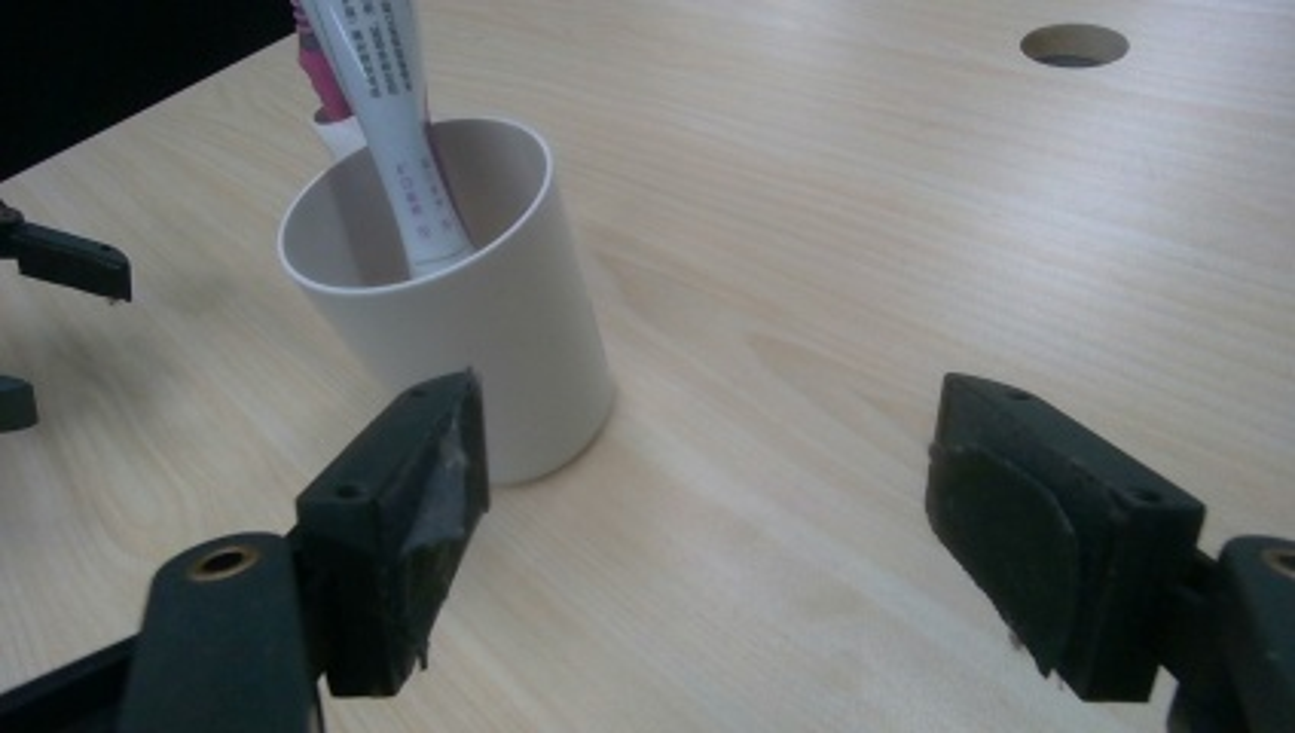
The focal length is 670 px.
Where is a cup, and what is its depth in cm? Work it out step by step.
Pixel: (493, 316)
Opposite edges: (343, 338), (579, 275)
Size in pixels = √((579 - 343)² + (338 - 275)²) = 244 px
Actual size ≈ 6.5 cm
Distance = focal length × actual size / size in pixels = 670 × 6.5 / 244 = 17.8 cm
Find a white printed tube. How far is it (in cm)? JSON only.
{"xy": [383, 93], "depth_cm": 16.4}
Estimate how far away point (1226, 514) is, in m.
0.186
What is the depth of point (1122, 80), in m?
0.322
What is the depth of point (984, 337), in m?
0.238
